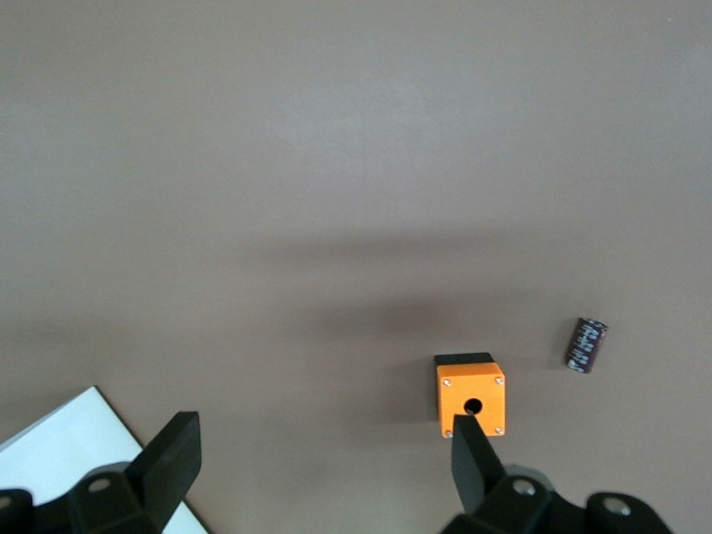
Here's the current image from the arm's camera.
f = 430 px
Q1. depth from camera for pixel (204, 484)
I need it in m. Tell me briefly.
A1. About 0.603 m from the camera.

Q2. At what distance from the camera does pixel (453, 98) appear, in m? Tell me briefly.
A2. Looks like 0.475 m.

Q3. camera to pixel (186, 137) distance pls
I need it in m. Tell me briefly.
A3. Roughly 0.498 m.

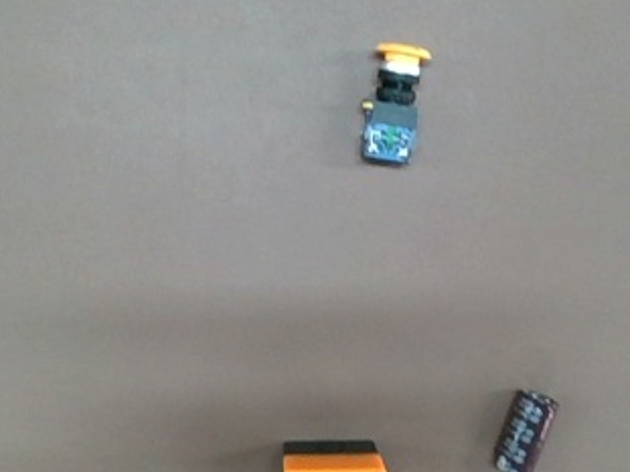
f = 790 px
Q4. depth from camera for pixel (223, 163)
I need it in m. Tell me briefly.
A4. About 0.569 m from the camera.

Q5. At what distance from the camera does pixel (264, 120) appear, in m? Tell me briefly.
A5. Looks like 0.569 m.

Q6. camera to pixel (464, 92) distance pls
I need it in m. Tell me briefly.
A6. Roughly 0.575 m.

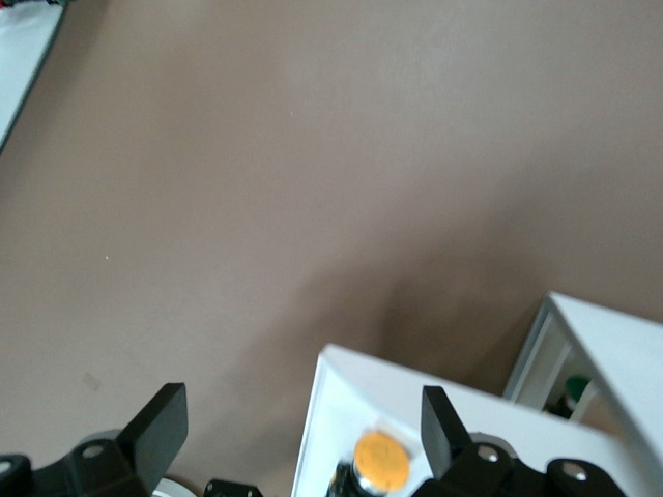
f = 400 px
Q7. depth from camera for pixel (125, 332)
I need it in m. Tell me briefly.
A7. About 0.572 m from the camera.

Q8. At what distance from the camera does pixel (125, 302) appear, in m? Tell me briefly.
A8. Looks like 0.557 m.

Q9. camera to pixel (56, 293) distance pls
I need it in m. Tell me briefly.
A9. Roughly 0.581 m.

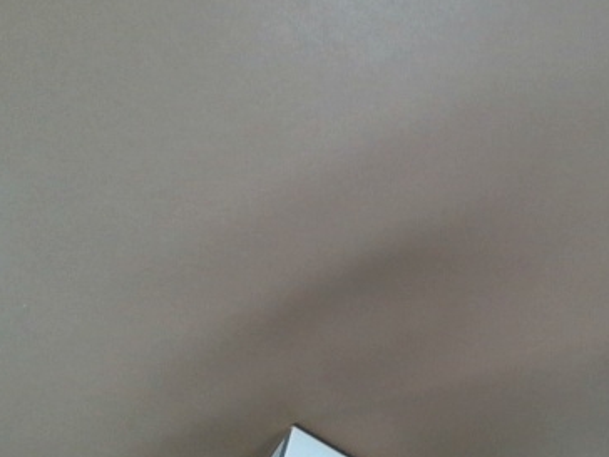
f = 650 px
Q10. depth from camera for pixel (527, 82)
I need it in m. Tell me briefly.
A10. About 0.427 m from the camera.

Q11. At what distance from the camera does pixel (449, 359) appear, in m? Tell me briefly.
A11. Looks like 0.487 m.

Q12. camera to pixel (477, 138) distance pls
I need it in m. Tell me briefly.
A12. Roughly 0.441 m.

